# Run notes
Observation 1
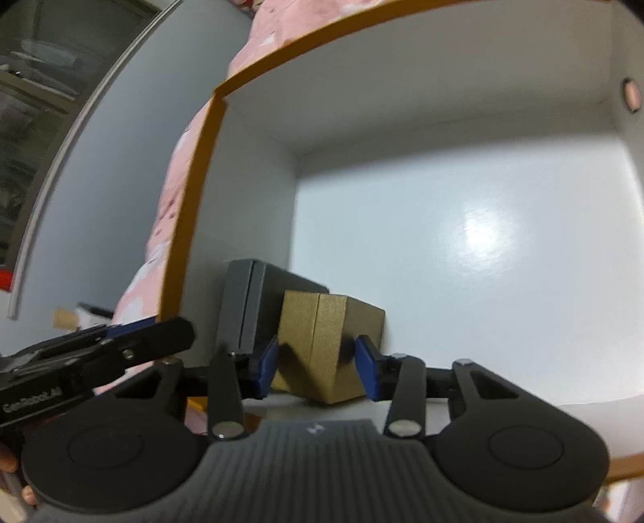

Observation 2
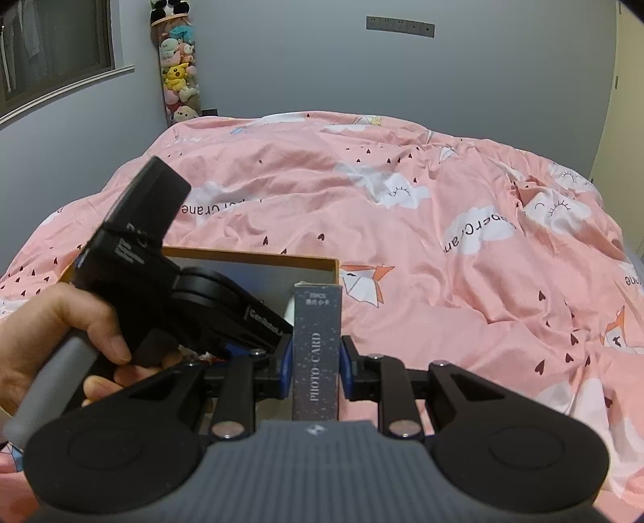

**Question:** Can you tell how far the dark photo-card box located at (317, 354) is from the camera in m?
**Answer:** 0.120

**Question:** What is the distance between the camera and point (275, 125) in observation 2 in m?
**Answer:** 0.914

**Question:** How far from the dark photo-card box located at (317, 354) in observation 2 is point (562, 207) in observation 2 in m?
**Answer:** 0.605

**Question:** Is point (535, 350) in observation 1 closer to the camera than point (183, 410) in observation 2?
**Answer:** no

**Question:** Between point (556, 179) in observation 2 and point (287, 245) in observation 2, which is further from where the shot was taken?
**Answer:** point (556, 179) in observation 2

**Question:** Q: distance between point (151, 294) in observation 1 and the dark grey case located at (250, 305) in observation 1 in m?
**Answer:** 0.156

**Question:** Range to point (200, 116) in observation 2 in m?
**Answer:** 1.914

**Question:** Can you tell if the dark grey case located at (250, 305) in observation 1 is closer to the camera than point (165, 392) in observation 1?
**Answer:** no

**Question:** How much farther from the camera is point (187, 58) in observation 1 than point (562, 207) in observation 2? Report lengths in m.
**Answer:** 0.806

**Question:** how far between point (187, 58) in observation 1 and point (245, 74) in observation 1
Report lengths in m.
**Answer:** 1.636

